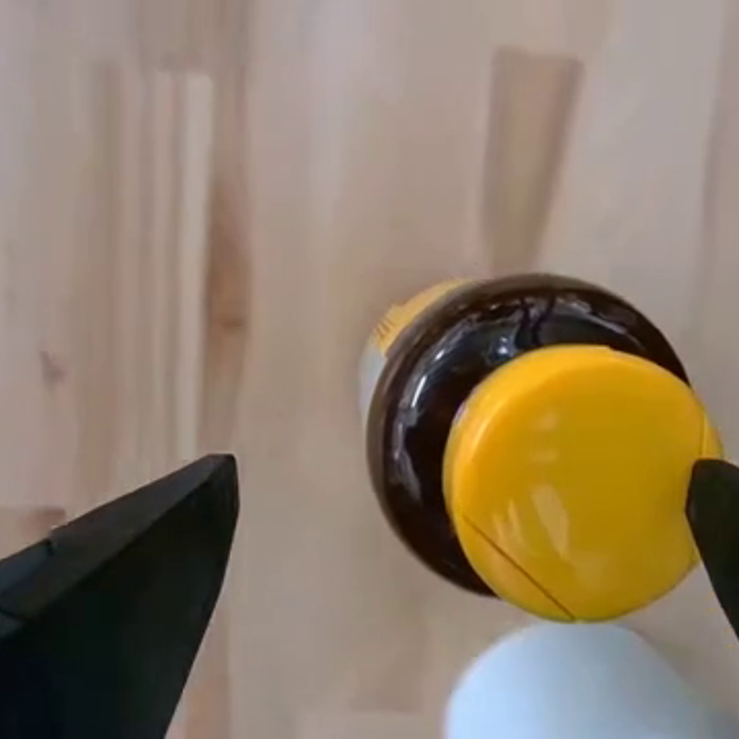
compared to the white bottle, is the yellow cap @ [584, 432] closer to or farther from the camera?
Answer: closer
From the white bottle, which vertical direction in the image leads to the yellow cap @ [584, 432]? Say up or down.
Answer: up
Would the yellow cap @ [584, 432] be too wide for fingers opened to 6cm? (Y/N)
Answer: N
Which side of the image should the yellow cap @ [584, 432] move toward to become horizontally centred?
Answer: left
